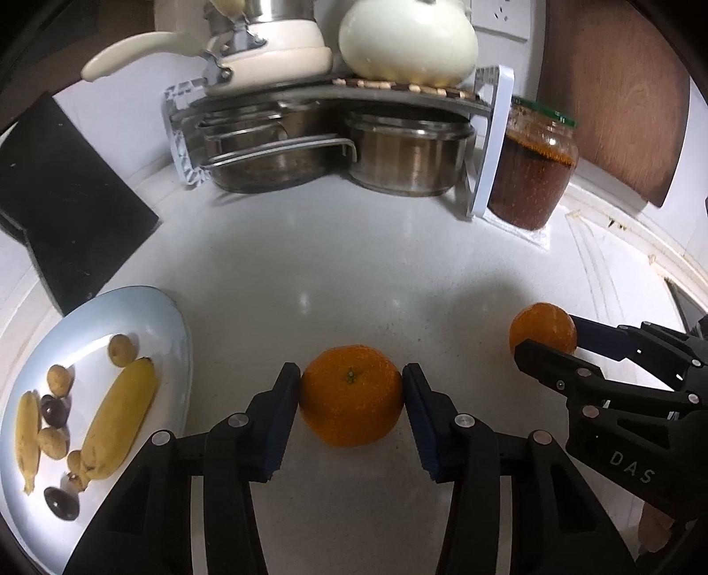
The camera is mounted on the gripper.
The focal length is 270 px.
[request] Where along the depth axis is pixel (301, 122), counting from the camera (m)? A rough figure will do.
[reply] About 0.26 m
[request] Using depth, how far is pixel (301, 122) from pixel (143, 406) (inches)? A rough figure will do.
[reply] About 12 in
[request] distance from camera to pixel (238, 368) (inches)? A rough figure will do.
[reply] About 6 in
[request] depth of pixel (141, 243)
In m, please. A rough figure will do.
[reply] About 0.25 m
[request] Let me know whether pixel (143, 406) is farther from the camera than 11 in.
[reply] No
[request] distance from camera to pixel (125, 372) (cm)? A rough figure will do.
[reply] About 12 cm
